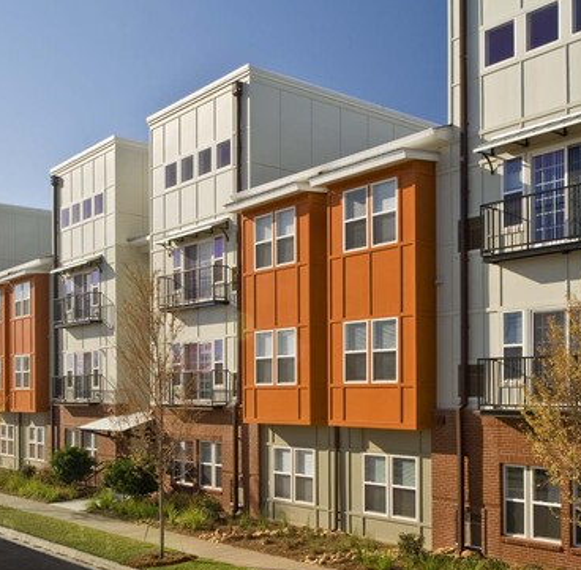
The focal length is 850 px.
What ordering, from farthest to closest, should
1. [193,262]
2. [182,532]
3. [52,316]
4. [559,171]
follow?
[52,316] → [193,262] → [182,532] → [559,171]

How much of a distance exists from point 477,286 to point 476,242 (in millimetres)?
1061

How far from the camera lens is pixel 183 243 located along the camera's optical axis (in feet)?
99.6

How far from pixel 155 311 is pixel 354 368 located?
7867mm

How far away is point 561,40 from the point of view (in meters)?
18.1

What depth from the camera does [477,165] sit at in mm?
19823

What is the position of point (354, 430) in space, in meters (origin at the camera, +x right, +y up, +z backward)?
(1.75, -3.94, -22.96)

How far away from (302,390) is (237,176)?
308 inches

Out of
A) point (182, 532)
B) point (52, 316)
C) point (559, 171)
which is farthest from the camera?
point (52, 316)

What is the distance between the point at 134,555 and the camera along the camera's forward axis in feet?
71.3

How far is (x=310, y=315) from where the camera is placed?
23338 millimetres

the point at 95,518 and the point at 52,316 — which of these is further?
the point at 52,316

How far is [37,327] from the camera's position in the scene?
4076 centimetres

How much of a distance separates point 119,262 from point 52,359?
8144 mm

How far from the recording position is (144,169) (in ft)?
119

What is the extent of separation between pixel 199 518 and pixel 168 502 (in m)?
3.26

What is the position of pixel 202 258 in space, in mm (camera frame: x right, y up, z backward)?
(-2952, 907, -29594)

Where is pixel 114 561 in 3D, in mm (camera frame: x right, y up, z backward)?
(-4253, -6739, -21137)

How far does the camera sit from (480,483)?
19164 mm

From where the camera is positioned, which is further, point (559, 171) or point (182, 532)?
point (182, 532)

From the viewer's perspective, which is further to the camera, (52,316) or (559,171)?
(52,316)

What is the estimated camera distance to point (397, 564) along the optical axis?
61.5 feet

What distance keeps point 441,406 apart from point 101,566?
9070mm
